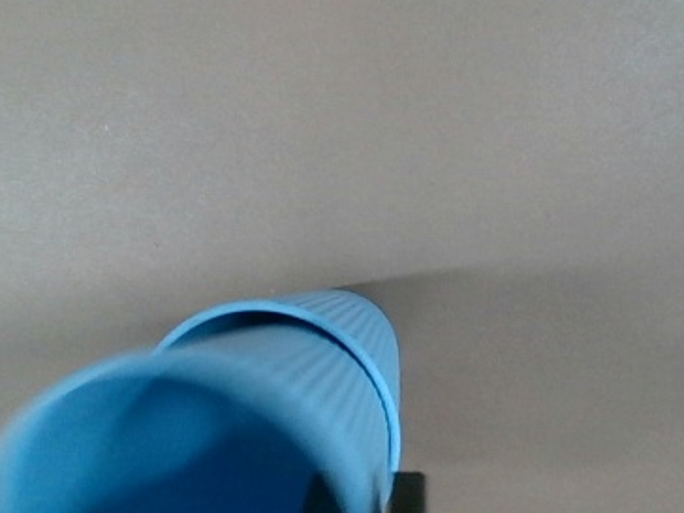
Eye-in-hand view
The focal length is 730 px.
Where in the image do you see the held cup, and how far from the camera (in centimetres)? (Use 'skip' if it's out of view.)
<168, 508>, 19.1 centimetres
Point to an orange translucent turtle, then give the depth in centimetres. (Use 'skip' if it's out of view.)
skip
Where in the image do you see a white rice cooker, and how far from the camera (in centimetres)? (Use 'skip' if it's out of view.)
skip
